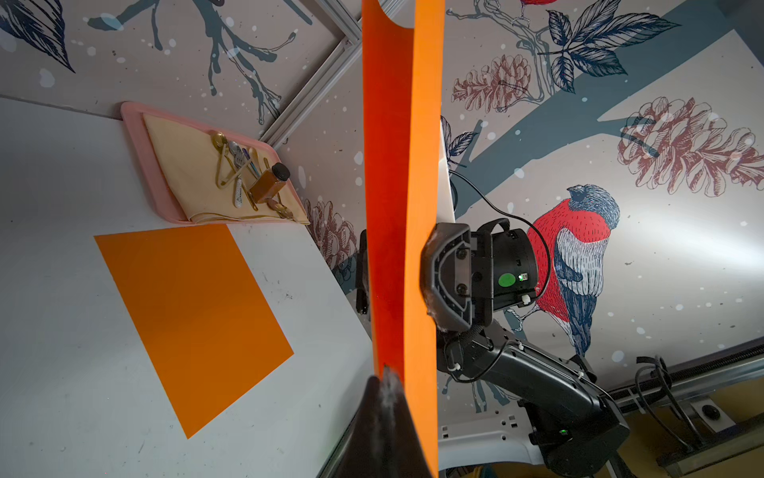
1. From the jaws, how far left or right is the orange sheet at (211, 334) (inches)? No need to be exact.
Left by 11 inches
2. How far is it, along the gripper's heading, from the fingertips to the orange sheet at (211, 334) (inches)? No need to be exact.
Approx. 10 inches
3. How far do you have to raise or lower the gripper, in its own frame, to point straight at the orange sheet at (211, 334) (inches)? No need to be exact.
Down by 10 inches
